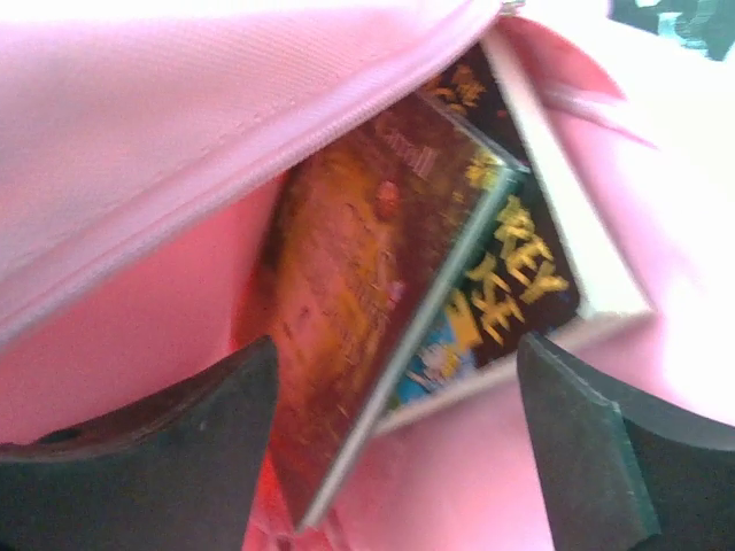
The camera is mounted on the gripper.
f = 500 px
distance from the surface at (656,420) to the surface at (107,185): 11.7 centimetres.
the surface at (427,37) distance to camera: 13.7 centimetres.
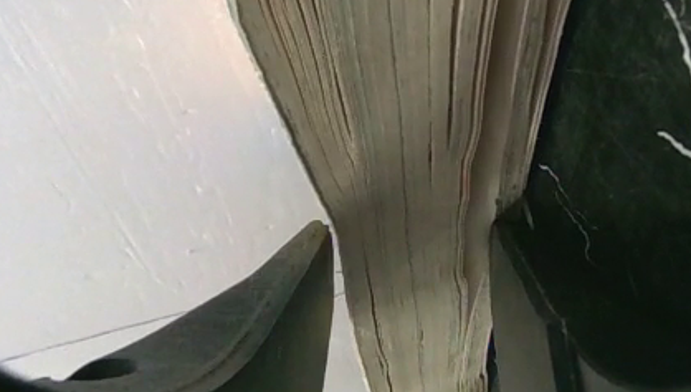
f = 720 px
distance from the surface at (604,348) to the surface at (574,263): 4.7 centimetres.
the surface at (509,310) distance to camera: 12.2 centimetres.
